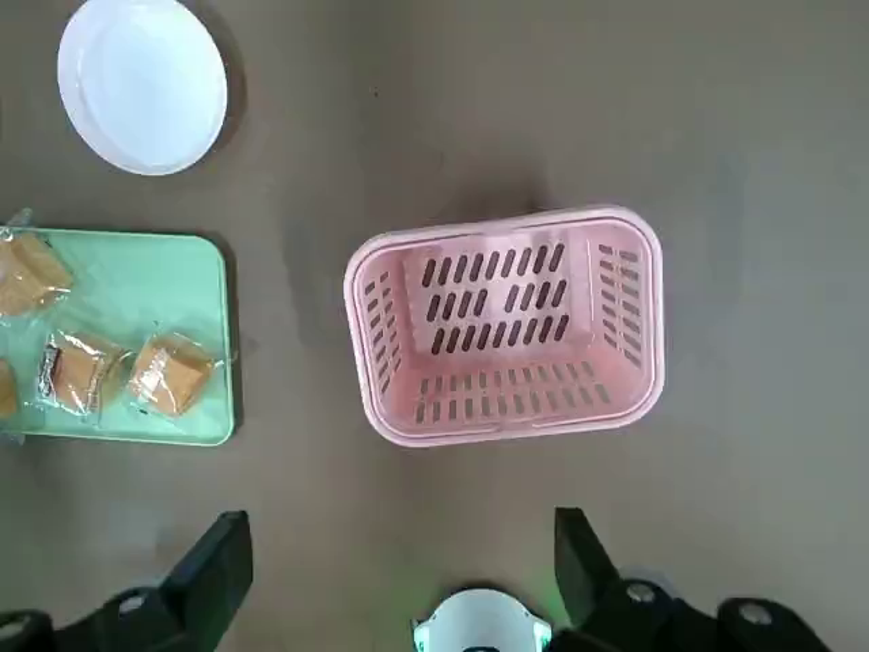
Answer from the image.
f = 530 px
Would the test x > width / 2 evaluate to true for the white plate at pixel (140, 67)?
No.
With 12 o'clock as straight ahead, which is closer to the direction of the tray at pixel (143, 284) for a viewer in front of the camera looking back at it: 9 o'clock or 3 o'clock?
3 o'clock.
